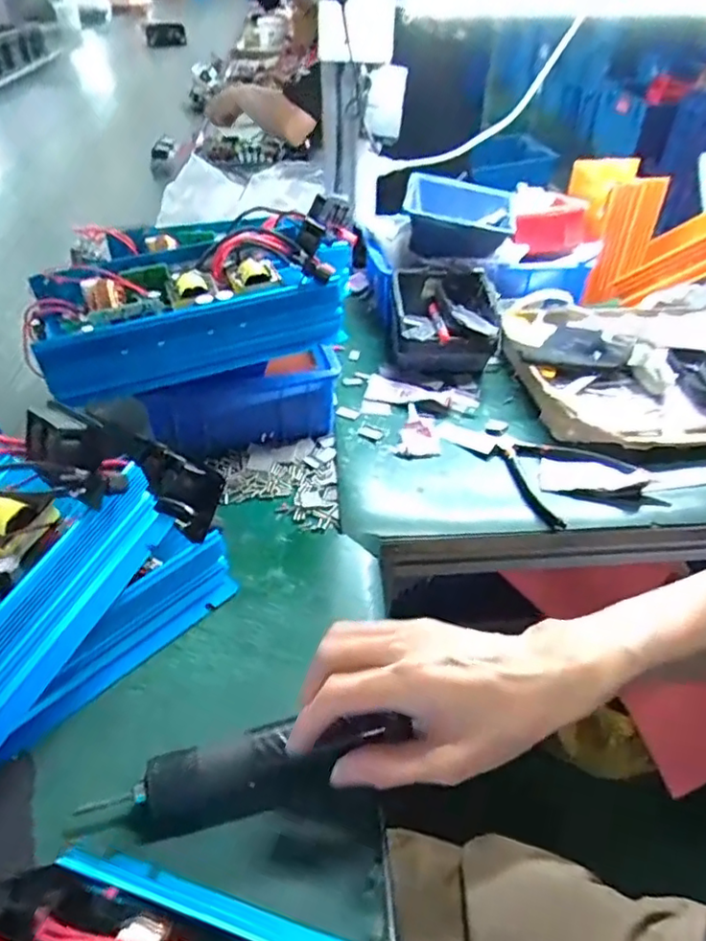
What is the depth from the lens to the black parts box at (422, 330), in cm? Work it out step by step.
Edge pixels: (444, 268), (444, 380)
Physical size parallel to the image plane ≈ 14.3 cm
Size in pixels = 380 − 268 = 112 px
Focal length ≈ 610 px
Distance from the camera = focal length × physical size / size in pixels = 610 × 14.3 / 112 = 77.9 cm
